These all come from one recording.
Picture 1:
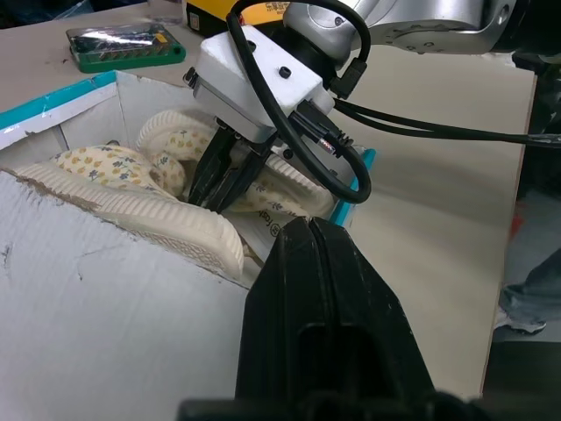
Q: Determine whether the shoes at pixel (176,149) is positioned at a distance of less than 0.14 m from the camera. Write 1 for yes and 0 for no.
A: 0
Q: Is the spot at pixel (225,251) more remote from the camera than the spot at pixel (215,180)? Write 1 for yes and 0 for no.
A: 0
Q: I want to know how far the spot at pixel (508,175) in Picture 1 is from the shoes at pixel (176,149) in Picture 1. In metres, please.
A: 0.341
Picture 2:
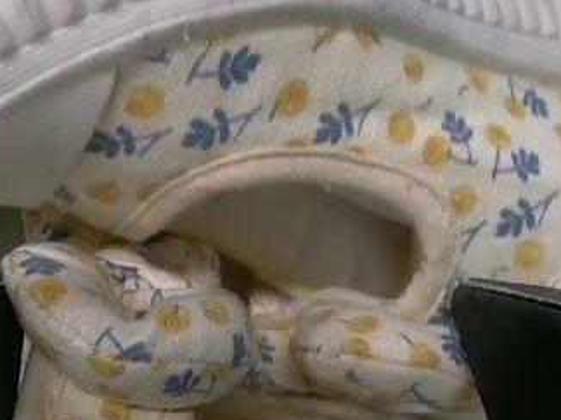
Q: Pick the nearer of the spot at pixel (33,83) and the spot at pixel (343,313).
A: spot at pixel (33,83)
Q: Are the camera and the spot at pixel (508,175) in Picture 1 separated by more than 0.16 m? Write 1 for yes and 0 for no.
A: 1
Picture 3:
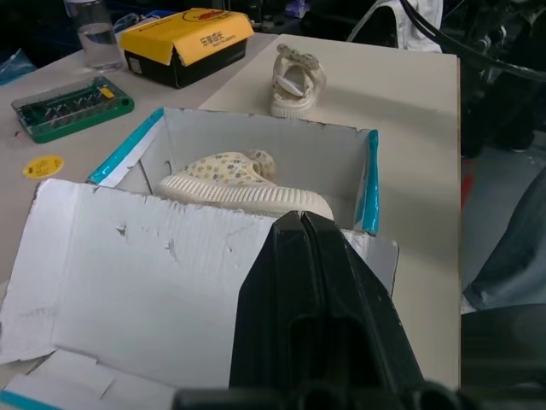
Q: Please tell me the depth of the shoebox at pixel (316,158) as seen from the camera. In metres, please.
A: 0.329
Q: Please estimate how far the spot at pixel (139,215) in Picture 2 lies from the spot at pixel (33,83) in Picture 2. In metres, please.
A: 0.027
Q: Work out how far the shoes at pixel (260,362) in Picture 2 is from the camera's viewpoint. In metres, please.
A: 0.096
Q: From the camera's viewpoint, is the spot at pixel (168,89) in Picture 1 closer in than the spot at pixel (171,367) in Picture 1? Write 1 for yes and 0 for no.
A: 0
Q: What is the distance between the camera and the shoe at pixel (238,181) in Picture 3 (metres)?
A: 0.279
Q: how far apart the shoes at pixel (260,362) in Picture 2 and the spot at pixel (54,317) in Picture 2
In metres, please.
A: 0.032
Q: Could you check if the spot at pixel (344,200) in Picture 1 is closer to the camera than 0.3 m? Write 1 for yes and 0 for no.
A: 1
